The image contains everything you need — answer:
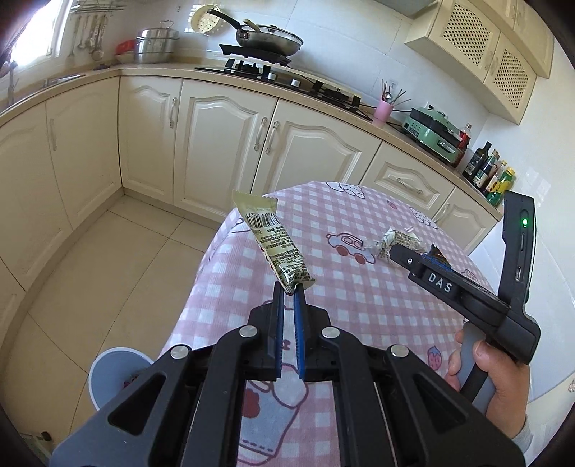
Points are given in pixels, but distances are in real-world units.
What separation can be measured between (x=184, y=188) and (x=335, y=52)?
44.70 inches

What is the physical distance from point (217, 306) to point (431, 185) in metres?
0.951

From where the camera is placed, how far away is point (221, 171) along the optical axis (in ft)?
3.053

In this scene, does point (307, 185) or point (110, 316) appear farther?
point (110, 316)

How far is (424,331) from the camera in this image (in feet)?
0.684

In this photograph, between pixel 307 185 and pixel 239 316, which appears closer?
pixel 239 316

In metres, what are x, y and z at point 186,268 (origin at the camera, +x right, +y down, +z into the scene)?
(-0.475, 0.164, 0.964)

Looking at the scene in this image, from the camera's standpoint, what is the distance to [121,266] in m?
0.827

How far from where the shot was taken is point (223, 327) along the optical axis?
154 mm

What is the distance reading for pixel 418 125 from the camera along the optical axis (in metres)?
0.843

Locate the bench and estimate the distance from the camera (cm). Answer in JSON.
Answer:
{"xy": [359, 287], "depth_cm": 23.0}

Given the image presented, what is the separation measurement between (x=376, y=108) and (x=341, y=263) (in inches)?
48.02

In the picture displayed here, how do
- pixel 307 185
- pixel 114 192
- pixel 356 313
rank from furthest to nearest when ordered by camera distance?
1. pixel 114 192
2. pixel 307 185
3. pixel 356 313

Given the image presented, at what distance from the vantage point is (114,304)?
694mm

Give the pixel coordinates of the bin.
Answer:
[108, 374]

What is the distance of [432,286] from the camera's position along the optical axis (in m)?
0.136

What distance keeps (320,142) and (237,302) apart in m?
0.743

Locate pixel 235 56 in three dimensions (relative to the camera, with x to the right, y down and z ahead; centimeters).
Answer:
(-22.6, -78.4, 73.0)

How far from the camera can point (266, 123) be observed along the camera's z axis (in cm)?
76.0
